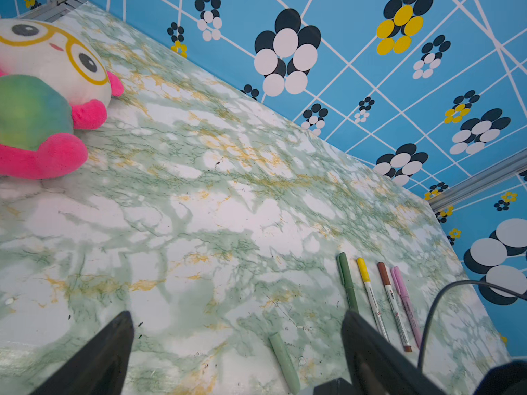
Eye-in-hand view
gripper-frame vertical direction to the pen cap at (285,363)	down
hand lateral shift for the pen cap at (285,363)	0.058 m to the right
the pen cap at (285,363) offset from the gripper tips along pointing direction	0.090 m
